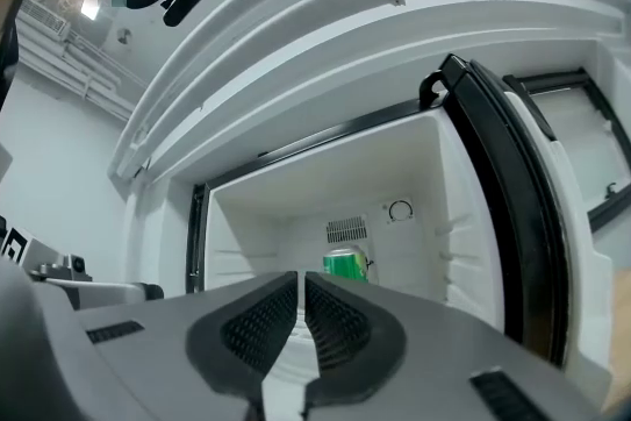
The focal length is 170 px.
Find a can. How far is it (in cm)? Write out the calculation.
Position in the image: (348, 261)
Edges: (323, 262), (366, 262)
Size in the image = 366 - 323 = 43 px
Physical size: about 6.3 cm
Depth = focal length * physical size / size in the image = 170 * 6.3 / 43 = 24.9 cm
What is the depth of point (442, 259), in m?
0.234
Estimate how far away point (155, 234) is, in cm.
128.0
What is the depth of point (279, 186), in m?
0.290
